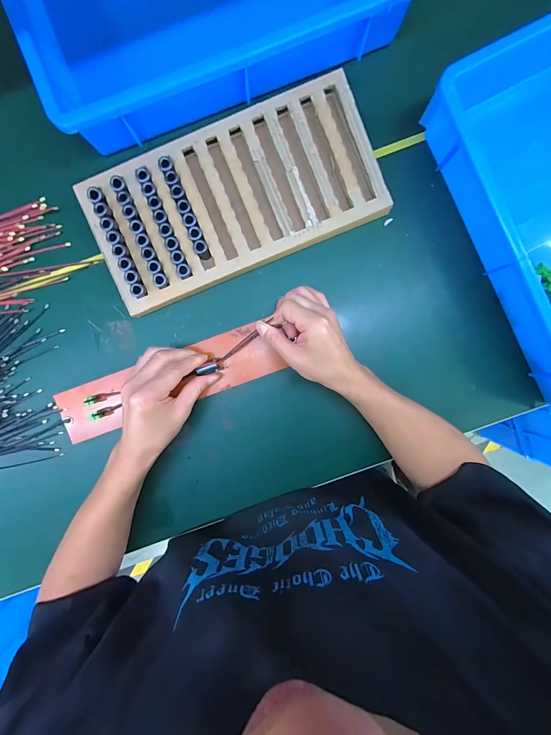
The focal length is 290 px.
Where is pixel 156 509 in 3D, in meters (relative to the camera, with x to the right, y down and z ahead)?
(-0.162, 0.193, 0.398)

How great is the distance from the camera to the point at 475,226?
0.365 m

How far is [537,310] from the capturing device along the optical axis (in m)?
0.326

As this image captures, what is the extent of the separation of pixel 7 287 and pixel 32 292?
0.030m

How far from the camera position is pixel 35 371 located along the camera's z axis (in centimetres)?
40.1

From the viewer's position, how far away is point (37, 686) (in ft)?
0.826

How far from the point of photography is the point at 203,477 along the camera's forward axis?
16.34 inches

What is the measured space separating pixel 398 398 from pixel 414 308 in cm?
13.7

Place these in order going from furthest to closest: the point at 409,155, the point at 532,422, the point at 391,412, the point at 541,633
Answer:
1. the point at 532,422
2. the point at 409,155
3. the point at 391,412
4. the point at 541,633

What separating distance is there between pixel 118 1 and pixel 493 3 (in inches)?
27.17

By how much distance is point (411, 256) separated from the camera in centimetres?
39.6

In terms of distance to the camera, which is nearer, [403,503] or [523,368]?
[403,503]

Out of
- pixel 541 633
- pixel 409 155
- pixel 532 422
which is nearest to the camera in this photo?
pixel 541 633

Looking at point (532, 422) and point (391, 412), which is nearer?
point (391, 412)

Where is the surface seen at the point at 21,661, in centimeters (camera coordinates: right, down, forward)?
(-23.9, 27.7, 27.7)

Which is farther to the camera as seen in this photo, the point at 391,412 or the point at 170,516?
the point at 170,516

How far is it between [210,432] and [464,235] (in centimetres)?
42.7

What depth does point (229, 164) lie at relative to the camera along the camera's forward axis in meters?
0.365

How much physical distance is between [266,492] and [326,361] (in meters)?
0.228

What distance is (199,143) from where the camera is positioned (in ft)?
1.180

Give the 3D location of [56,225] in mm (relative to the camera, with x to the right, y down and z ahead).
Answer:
(-292, -189, 392)

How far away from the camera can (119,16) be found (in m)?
0.391

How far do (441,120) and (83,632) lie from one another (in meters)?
0.651
